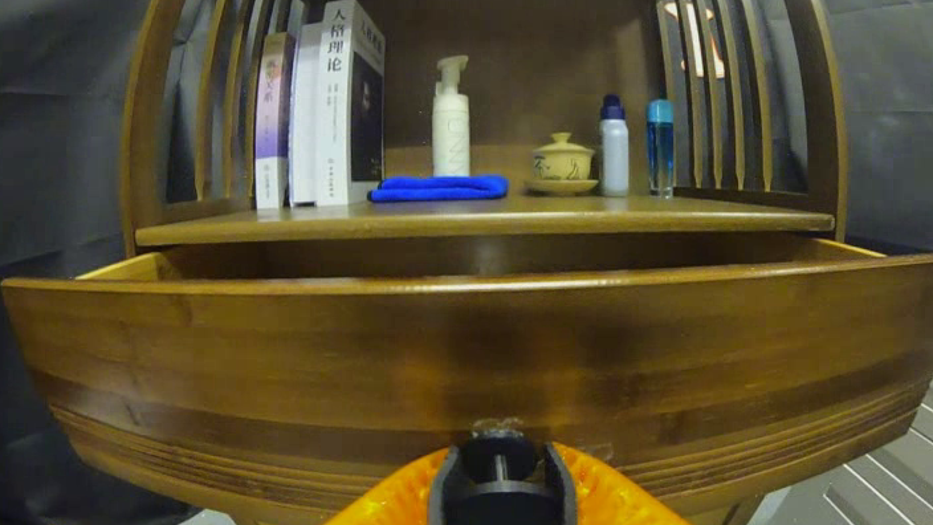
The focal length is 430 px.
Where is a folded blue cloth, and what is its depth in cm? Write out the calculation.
Position in the image: (438, 188)
Opposite edges: (374, 190), (507, 186)
Apparent span = sqrt((507 - 374)^2 + (190 - 186)^2) = 133 px
Actual span ≈ 14.3 cm
Depth = focal length * actual span / apparent span = 430 * 14.3 / 133 = 46.2 cm
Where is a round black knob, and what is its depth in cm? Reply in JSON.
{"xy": [500, 511], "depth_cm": 11.3}
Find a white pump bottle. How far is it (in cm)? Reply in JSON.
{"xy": [452, 123], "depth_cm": 47.0}
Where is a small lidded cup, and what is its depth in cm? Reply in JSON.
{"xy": [561, 163], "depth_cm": 47.4}
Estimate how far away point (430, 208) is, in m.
0.33
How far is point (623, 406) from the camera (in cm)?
15.4
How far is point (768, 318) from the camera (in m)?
0.15
